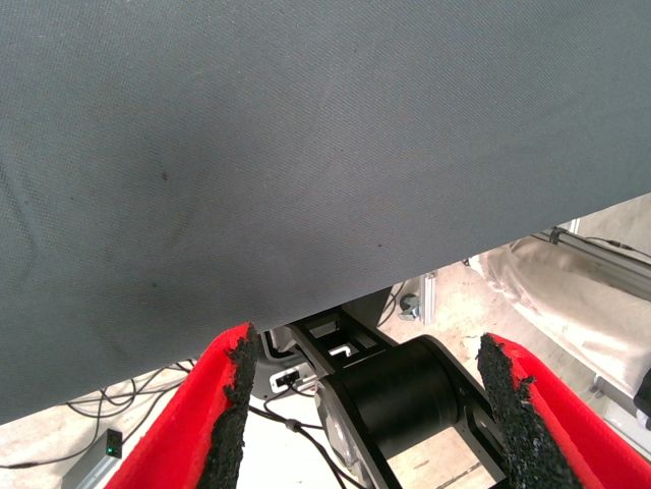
Query: What's the distance from my viewpoint to the spot at (535, 445)?
Result: About 7.2 centimeters
Query: Give me the depth of the spot at (299, 75).
Result: About 15.5 centimeters
Query: Let me check the distance from the spot at (535, 445) to the spot at (426, 88).
Result: About 15.5 centimeters
Query: From this vantage point, how far off is the spot at (105, 265)?
Result: About 15.2 centimeters
Query: Please compute the straight-line distance between the spot at (105, 265) and the spot at (547, 276).
Result: About 126.9 centimeters
Query: What's the distance from my viewpoint to the spot at (605, 256)?
Result: About 105.4 centimeters
Query: From where this photo was taken, how far away is the spot at (426, 88)?
Result: About 18.1 centimeters
Query: Need depth of the spot at (600, 40) from the camera.
Result: About 21.3 centimeters
